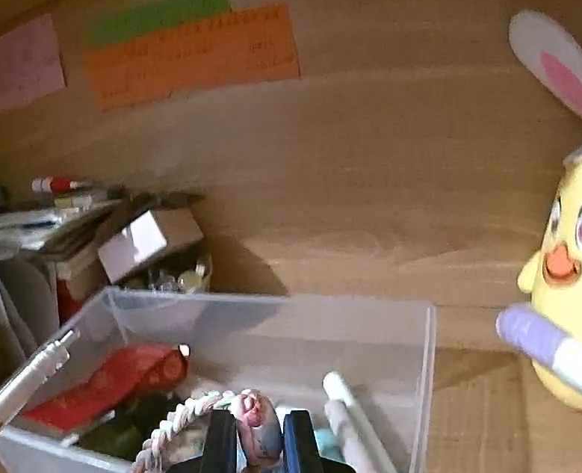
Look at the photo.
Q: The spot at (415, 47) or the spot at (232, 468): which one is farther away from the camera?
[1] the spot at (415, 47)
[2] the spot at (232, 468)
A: [1] the spot at (415, 47)
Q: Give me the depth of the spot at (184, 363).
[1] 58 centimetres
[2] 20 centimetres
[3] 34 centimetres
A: [3] 34 centimetres
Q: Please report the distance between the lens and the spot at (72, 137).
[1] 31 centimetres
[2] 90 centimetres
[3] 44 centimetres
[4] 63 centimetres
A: [3] 44 centimetres
